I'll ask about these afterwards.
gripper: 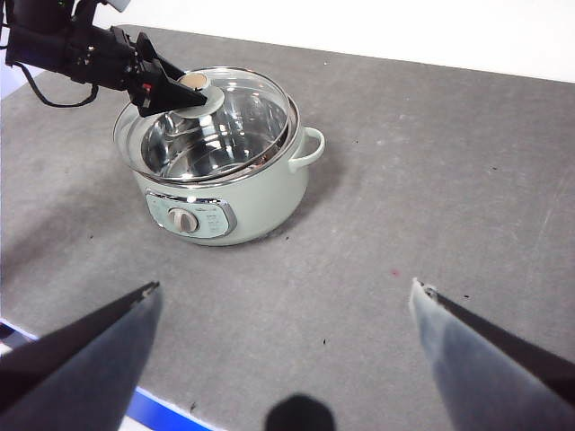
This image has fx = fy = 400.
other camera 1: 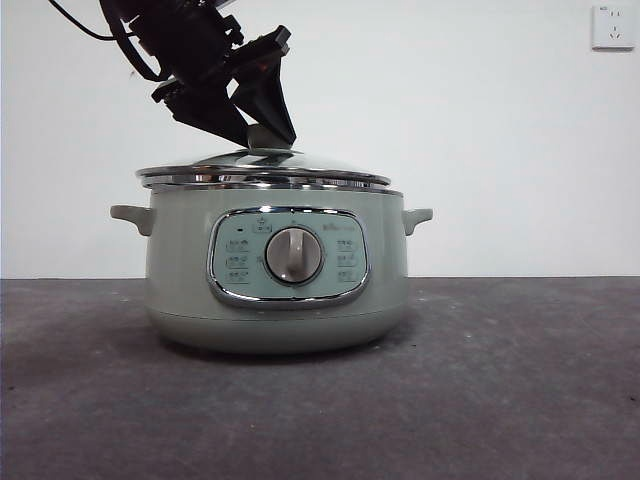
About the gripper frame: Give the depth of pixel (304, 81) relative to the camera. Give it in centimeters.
The distance between the lens and pixel (304, 81) is 83.6cm.
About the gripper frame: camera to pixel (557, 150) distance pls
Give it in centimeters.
Measured from the camera, pixel (557, 150) is 64.2cm away.
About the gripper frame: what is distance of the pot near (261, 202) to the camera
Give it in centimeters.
The pot near (261, 202) appears at a camera distance of 51.6cm.
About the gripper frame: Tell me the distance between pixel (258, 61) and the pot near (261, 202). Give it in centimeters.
A string stretched from pixel (258, 61) to the pot near (261, 202) would measure 50.6cm.
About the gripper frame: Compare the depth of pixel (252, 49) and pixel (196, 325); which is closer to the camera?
Depth-wise, of pixel (252, 49) and pixel (196, 325), the nearer is pixel (196, 325).
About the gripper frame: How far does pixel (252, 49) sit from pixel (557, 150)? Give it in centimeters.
From pixel (557, 150) to pixel (252, 49) it is 65.6cm.
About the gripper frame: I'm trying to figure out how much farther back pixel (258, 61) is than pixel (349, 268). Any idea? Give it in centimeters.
The camera's distance to pixel (258, 61) is greater than its distance to pixel (349, 268) by 36.3cm.
